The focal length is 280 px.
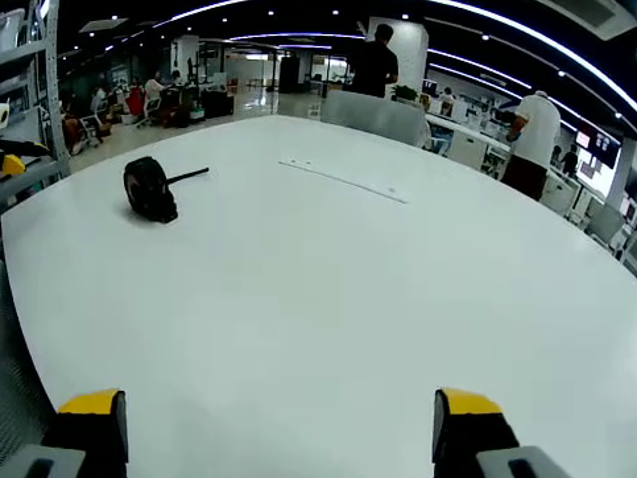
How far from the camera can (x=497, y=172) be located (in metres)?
2.601

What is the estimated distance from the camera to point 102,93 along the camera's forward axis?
3.390 m

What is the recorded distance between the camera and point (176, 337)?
0.215 metres

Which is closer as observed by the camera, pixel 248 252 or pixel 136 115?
pixel 248 252

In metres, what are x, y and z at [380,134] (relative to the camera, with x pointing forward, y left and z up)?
(1.094, -0.267, 0.438)

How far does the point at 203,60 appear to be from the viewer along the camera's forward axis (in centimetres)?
485.0

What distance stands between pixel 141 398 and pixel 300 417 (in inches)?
4.96

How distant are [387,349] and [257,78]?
651.5cm

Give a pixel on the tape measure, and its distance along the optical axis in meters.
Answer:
(149, 188), 0.344 meters

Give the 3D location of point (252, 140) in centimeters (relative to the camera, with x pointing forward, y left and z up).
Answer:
(77.6, 18.7, 29.5)

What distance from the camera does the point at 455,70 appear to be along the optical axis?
15.801 ft

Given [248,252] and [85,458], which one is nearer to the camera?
[85,458]

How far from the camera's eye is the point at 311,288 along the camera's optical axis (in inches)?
11.67

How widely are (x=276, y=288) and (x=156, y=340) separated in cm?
13.4

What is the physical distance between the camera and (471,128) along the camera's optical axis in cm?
419.2

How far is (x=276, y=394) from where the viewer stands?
190 millimetres

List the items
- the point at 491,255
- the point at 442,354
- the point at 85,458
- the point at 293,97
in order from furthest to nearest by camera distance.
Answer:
the point at 293,97 → the point at 491,255 → the point at 442,354 → the point at 85,458

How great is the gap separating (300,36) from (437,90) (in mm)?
3258
